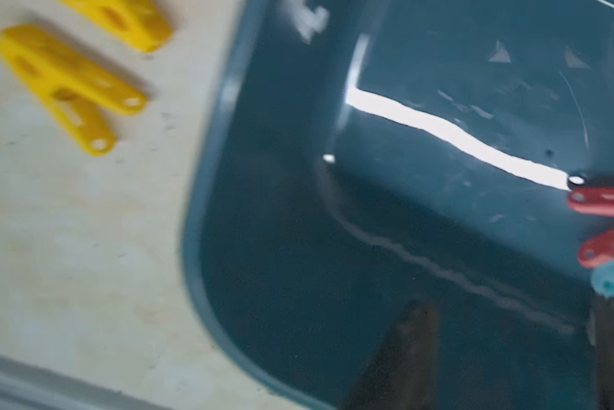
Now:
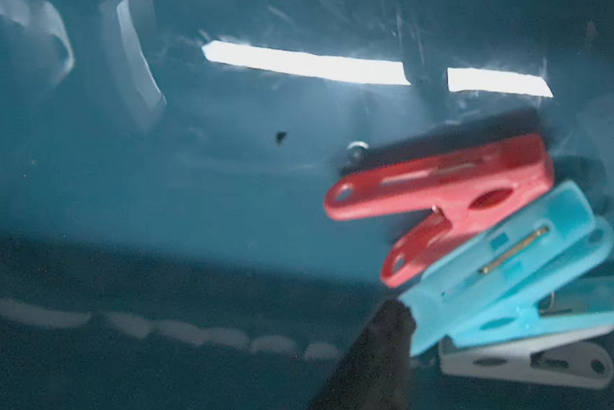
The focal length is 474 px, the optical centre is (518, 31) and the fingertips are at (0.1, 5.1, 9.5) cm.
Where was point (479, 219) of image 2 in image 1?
out of view
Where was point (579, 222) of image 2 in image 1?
out of view
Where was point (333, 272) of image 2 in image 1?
[536, 253]
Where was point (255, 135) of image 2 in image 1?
[534, 149]
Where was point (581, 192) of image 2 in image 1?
out of view
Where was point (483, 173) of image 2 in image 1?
out of view
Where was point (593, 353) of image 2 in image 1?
out of view
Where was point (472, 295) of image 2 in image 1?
out of view
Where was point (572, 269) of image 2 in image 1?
out of view
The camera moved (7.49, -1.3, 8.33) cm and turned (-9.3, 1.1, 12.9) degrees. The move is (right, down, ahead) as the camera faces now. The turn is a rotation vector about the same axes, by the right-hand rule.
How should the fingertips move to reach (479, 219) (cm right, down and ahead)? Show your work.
Same point in image 1: out of view, so can't triangulate
Depth by eye ~ 12.0 cm
Right of the camera ~ -1.0 cm
Down from the camera ~ 4.4 cm
Offset = (right, down, depth) - fingertips = (-1.0, 4.4, 12.0) - (0.1, 5.1, 9.5) = (-1.1, -0.7, 2.5) cm
Between the fingers? no
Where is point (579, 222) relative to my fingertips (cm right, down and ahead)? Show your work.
Same point in image 1: out of view, so can't triangulate
Depth by eye ~ 12.2 cm
Right of the camera ~ 1.6 cm
Down from the camera ~ 4.6 cm
Offset = (right, down, depth) - fingertips = (1.6, 4.6, 12.2) - (0.1, 5.1, 9.5) = (1.5, -0.5, 2.7) cm
Between the fingers? no
